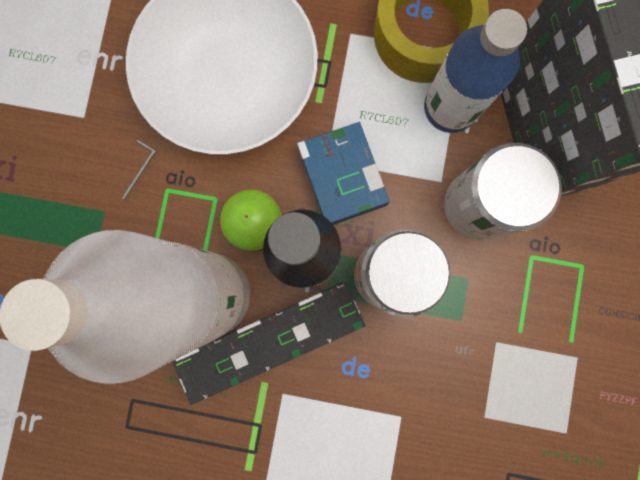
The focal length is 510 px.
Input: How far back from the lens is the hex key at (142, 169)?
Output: The depth is 53.4 cm.
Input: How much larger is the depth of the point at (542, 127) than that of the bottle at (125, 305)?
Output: 20.9 cm behind.
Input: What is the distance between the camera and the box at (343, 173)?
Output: It's roughly 50.7 cm from the lens.
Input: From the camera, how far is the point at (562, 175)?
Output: 44.9 cm.
